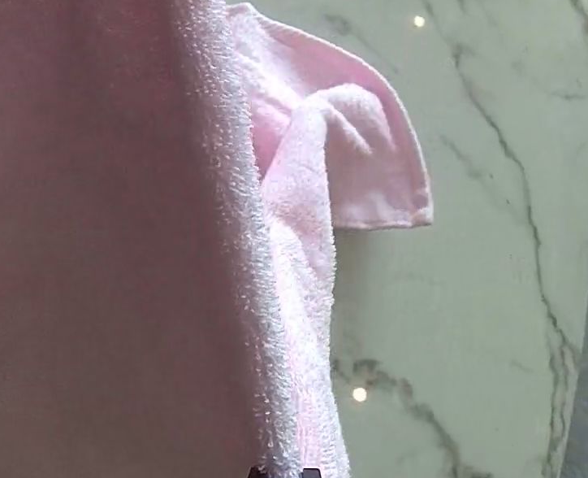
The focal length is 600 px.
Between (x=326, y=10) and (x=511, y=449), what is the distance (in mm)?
371

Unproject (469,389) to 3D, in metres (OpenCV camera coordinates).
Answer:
(0.135, 0.112, 0.440)

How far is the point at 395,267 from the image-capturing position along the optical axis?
0.42 meters

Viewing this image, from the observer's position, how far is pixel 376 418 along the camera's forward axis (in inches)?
15.77

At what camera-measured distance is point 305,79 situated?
0.38 metres

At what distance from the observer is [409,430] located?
41.1cm

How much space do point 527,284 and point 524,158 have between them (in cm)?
11.0

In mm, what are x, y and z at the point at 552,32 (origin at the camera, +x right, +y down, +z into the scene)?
(254, -214, 546)

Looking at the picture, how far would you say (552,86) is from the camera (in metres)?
0.53

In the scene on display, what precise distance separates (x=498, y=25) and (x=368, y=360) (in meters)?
0.33

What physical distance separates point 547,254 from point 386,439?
222 mm

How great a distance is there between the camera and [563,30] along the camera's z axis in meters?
0.56

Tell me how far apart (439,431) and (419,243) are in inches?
5.46

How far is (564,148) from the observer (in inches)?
20.71

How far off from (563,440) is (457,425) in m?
0.13

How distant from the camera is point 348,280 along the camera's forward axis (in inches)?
15.91

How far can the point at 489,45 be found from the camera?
1.638 feet

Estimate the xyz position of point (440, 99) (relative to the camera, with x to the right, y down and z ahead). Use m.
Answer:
(0.114, -0.112, 0.463)
